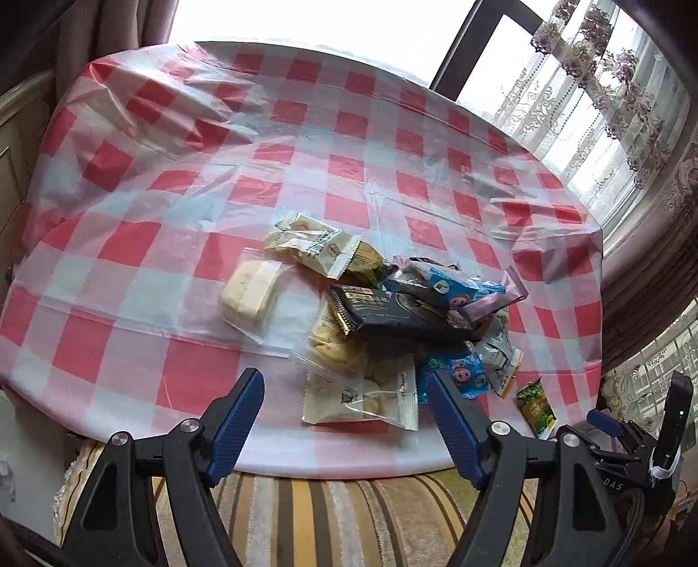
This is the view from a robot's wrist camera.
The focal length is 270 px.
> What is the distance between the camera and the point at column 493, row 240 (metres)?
0.41
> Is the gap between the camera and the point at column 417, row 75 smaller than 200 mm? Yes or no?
no
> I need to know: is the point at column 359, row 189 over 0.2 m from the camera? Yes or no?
yes
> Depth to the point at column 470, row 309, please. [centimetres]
24
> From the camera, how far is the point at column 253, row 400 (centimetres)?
10
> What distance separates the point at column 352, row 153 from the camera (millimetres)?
389
